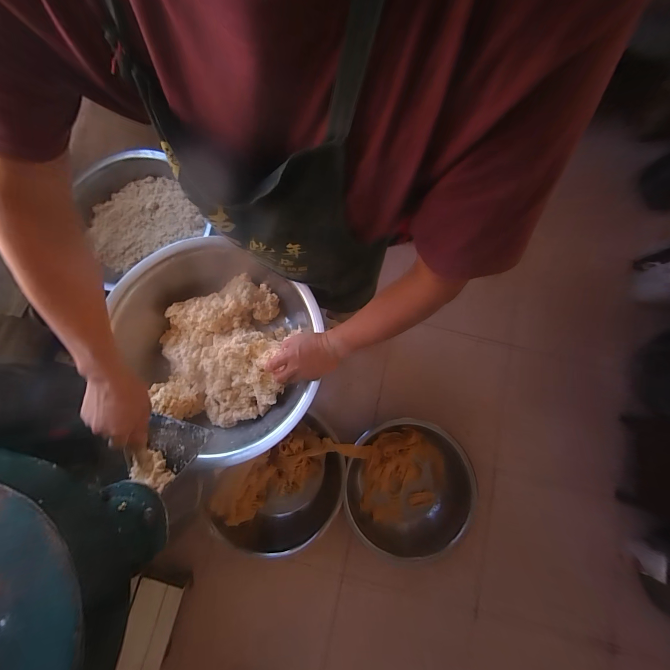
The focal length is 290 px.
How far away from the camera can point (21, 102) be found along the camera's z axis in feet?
0.825

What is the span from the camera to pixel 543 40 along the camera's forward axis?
6.36 inches

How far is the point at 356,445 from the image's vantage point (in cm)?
119.2

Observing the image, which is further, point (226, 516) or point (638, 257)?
point (638, 257)

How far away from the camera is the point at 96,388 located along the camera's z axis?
0.403 m

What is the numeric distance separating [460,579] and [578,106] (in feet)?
5.341

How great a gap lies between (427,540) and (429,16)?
1384mm

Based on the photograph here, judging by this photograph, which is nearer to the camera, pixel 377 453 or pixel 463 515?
pixel 463 515

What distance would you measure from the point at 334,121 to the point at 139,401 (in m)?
0.452

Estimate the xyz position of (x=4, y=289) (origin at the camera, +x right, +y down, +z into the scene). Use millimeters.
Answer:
(-974, -135, 860)

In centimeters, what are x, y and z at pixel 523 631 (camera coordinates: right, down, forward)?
(91.3, 143.8, 141.7)

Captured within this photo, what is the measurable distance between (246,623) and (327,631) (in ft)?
1.462

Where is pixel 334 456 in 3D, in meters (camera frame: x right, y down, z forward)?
(-0.003, 0.516, 1.240)

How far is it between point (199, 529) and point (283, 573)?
1.800ft

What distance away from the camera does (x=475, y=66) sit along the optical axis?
0.175 metres

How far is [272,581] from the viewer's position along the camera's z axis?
1.384m

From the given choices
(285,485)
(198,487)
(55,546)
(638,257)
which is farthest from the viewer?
(638,257)

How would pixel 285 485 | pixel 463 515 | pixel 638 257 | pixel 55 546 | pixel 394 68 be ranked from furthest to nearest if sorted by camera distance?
pixel 638 257 > pixel 285 485 > pixel 463 515 > pixel 55 546 > pixel 394 68

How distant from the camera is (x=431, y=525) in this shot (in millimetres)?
1160

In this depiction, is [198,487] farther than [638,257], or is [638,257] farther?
[638,257]

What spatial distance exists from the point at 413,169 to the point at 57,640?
481mm

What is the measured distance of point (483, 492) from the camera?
1.299 m

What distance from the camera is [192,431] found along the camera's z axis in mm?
527
